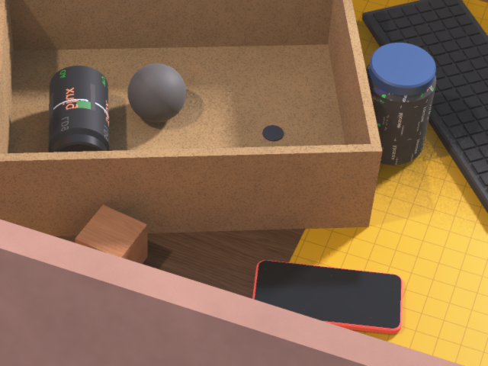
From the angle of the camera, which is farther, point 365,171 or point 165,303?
point 365,171

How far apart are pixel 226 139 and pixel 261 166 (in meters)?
0.167

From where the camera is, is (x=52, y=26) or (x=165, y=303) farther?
(x=52, y=26)

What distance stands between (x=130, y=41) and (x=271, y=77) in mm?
175

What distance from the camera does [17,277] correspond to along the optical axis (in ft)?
2.744

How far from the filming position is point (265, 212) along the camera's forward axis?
148.8cm

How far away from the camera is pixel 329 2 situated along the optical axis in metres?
1.660

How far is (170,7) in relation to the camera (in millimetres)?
1645

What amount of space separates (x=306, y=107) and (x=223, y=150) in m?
0.240

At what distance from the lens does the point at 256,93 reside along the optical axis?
1647mm

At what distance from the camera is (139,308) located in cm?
81.5

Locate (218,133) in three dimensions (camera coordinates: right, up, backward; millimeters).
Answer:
(-29, 57, -1600)

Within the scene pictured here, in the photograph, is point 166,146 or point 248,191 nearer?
point 248,191

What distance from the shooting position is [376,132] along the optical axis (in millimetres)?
1449

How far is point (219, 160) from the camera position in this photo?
1.422 metres

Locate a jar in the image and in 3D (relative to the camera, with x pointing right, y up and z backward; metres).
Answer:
[78, 110], at (-0.179, 0.078, -1.521)

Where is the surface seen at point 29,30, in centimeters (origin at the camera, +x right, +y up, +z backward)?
(-25.4, 18.0, -165.5)

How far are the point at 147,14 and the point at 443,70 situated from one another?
0.358 meters
